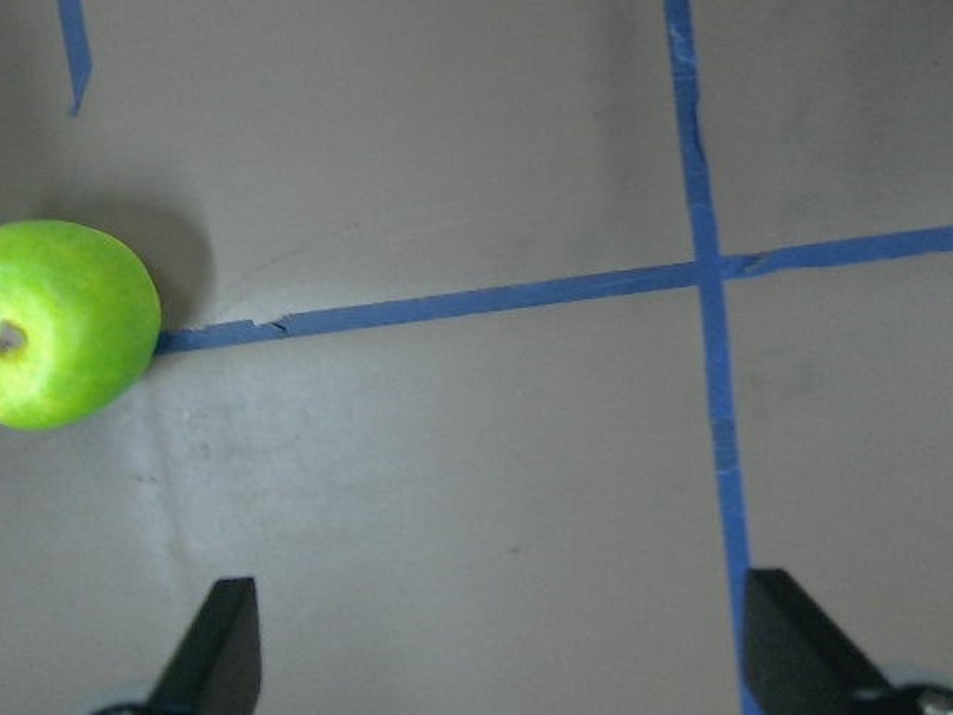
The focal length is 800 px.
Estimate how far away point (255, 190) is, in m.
0.330
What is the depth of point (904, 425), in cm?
32.4
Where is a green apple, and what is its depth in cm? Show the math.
Location: (43, 308)
Endpoints: (42, 221), (42, 428)
Apparent size = 428 − 221 = 207 px
Actual size ≈ 7.7 cm
Depth = focal length × actual size ÷ apparent size = 800 × 7.7 ÷ 207 = 29.8 cm
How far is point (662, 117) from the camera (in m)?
0.314
